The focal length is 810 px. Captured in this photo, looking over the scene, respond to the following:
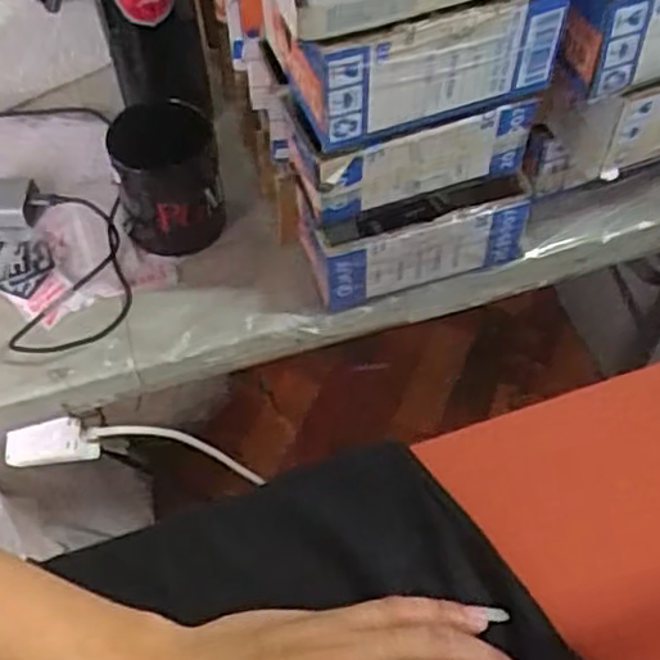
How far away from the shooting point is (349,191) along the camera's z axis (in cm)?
53.0

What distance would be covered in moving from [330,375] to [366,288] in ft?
2.92

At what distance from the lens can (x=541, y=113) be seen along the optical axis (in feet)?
1.94

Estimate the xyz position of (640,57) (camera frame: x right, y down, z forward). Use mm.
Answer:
(185, -163, 485)

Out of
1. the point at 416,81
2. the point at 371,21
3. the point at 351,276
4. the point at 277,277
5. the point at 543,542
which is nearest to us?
the point at 543,542

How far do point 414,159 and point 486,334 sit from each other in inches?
37.53

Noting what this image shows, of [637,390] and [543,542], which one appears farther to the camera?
[637,390]

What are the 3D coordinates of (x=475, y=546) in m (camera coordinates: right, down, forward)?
(0.066, 0.098, 0.371)

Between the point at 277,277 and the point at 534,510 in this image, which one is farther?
the point at 277,277

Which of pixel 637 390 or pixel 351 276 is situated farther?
pixel 351 276

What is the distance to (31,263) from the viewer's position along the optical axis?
657 millimetres

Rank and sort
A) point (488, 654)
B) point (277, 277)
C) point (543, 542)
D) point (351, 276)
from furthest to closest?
point (277, 277), point (351, 276), point (543, 542), point (488, 654)

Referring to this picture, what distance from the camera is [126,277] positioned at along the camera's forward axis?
2.113 ft

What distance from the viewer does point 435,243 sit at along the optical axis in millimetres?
578

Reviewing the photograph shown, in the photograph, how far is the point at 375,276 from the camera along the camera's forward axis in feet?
1.93

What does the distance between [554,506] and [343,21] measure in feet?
0.85

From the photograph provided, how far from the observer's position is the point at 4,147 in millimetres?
751

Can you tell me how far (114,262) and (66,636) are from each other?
1.263ft

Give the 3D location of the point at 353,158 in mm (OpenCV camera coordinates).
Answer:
(15, -106, 497)

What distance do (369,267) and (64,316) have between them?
24.2cm

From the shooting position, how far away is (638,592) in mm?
366

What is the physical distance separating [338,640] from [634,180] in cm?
48.7

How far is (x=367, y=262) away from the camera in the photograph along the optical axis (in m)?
0.58
